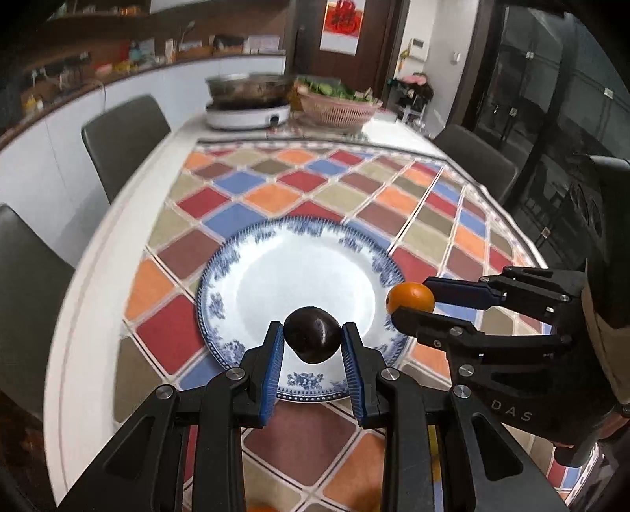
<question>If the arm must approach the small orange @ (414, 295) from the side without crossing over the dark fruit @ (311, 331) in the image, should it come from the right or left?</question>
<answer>right</answer>
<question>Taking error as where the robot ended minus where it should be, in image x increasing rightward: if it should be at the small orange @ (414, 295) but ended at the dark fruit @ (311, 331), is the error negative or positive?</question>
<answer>negative</answer>
